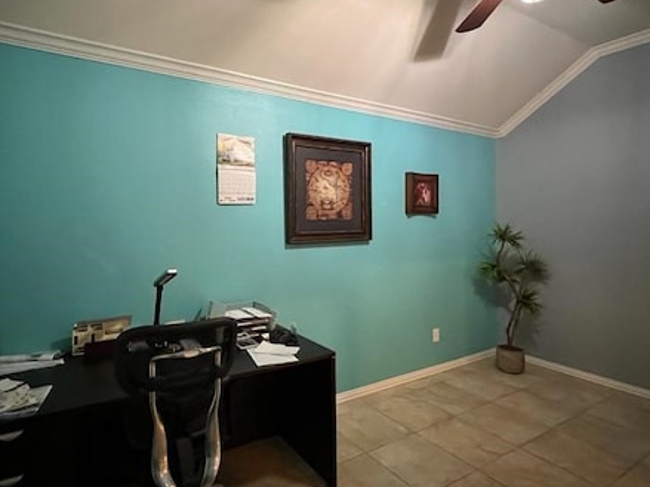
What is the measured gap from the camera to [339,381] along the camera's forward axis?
8.80 feet

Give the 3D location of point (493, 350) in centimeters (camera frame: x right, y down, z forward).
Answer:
(162, 103, 375)

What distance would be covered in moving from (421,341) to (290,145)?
2.03m

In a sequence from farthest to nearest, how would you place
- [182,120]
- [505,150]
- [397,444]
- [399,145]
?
[505,150] → [399,145] → [397,444] → [182,120]

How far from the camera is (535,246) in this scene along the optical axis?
3507mm

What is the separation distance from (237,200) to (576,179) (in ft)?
9.64

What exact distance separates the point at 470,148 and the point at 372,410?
8.32 ft

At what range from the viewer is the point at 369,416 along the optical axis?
254 cm

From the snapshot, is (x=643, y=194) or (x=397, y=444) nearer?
(x=397, y=444)

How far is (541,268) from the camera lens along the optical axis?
347 cm

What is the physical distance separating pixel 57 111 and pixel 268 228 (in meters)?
1.35

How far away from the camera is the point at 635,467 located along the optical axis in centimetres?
218

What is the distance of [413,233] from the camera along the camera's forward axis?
3.06 m

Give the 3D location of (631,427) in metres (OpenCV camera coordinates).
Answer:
(1.92, 1.15, 2.58)

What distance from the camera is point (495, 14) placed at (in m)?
2.26

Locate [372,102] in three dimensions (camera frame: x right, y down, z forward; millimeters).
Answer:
(344, -1127, 2667)

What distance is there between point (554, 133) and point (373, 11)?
224cm

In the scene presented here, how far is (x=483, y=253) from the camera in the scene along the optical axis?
3.65 meters

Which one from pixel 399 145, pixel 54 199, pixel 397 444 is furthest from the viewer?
pixel 399 145

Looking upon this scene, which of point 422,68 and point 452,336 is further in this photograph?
point 452,336

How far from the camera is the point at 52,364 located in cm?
147

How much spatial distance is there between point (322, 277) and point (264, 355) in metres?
0.93

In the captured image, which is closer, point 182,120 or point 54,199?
point 54,199
